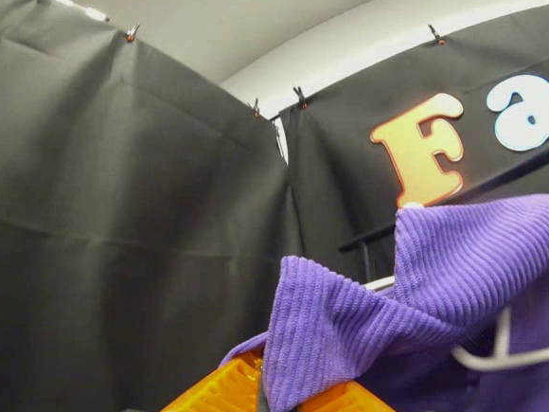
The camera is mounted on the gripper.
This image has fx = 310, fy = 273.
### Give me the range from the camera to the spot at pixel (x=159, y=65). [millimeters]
Around 744 mm.

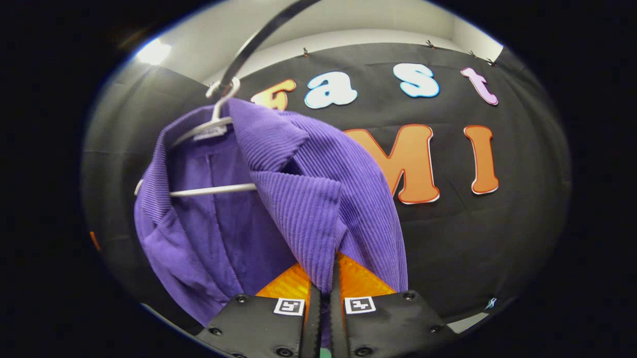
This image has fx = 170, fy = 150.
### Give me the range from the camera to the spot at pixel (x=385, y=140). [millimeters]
Around 566 mm.

